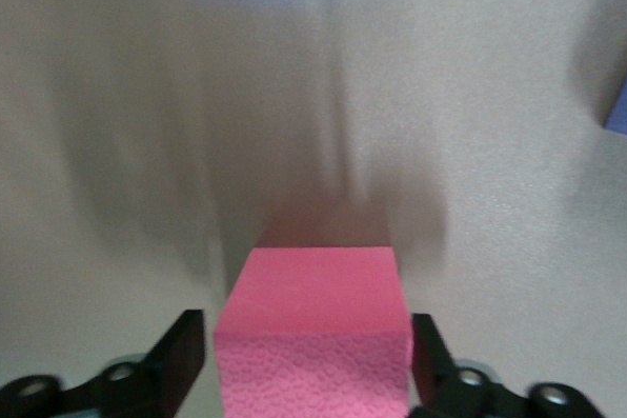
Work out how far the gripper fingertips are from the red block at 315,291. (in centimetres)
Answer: 4.1
